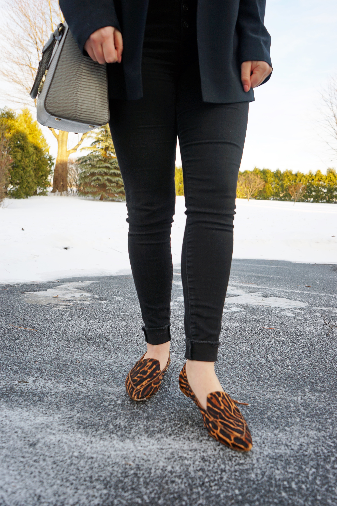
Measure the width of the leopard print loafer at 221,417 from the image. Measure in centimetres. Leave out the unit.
8.8
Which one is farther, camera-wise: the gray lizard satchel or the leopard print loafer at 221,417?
gray lizard satchel
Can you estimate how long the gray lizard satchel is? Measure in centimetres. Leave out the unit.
27.2
